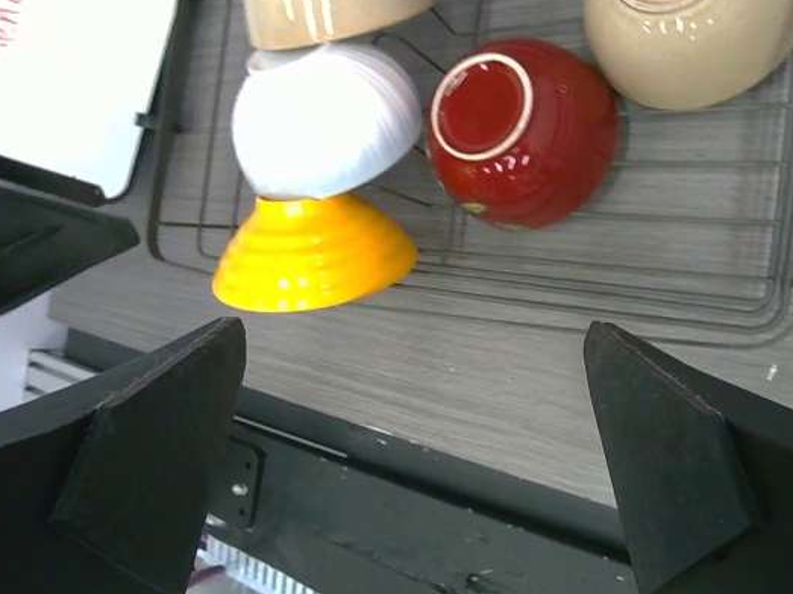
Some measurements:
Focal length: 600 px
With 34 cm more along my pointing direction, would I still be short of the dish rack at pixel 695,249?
no
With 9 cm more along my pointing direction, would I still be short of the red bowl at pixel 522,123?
yes
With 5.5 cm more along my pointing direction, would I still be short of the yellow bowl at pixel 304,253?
yes
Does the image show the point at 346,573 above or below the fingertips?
below
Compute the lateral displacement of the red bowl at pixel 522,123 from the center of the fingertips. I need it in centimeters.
5 cm right
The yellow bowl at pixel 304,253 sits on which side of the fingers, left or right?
left
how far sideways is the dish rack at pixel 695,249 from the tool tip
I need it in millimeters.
156 mm right
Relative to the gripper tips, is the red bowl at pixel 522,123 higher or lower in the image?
higher
